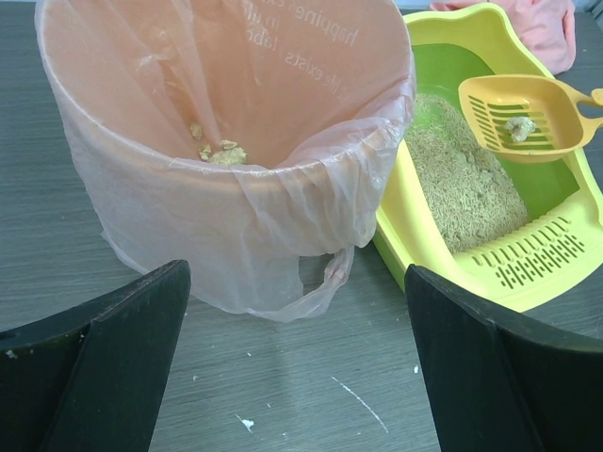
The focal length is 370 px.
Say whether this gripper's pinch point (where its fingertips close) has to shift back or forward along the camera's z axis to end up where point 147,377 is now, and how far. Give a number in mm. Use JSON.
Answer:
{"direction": "back", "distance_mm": 41}

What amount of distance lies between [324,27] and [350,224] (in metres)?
0.171

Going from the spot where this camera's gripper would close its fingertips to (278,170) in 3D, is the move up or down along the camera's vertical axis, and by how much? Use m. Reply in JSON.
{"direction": "up", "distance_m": 0.047}

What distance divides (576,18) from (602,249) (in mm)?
597

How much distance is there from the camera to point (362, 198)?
0.232 meters

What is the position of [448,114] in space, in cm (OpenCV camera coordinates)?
(22.4, -17.1, 56.1)

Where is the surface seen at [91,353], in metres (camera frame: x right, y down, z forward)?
(-0.045, 0.028, 0.079)

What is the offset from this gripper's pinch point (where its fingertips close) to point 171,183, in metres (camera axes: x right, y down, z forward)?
(-0.067, -0.040, 0.045)

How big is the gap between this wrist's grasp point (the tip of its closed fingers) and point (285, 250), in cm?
13.4

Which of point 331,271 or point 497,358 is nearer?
point 497,358

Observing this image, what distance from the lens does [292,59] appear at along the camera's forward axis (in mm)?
338

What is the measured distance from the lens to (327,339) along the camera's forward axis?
1.325ft

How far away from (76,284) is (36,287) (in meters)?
0.039

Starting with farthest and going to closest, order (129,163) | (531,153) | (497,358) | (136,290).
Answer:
(531,153) > (129,163) > (136,290) > (497,358)

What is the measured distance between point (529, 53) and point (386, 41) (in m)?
0.280

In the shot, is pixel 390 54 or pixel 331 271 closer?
pixel 390 54

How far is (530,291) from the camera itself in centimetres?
36.3

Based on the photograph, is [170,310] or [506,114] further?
[506,114]

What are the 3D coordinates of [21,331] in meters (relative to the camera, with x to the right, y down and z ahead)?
(-0.058, 0.022, 0.076)

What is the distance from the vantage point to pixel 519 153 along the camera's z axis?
0.343m

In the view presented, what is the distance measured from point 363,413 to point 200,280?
0.774 feet

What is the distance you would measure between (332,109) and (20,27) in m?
0.492

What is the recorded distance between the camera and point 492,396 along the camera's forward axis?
83 millimetres

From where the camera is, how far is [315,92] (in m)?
0.337

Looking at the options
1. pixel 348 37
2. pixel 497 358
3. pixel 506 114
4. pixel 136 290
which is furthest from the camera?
pixel 506 114

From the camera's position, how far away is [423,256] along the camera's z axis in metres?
0.353

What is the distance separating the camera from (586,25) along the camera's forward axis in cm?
72.5
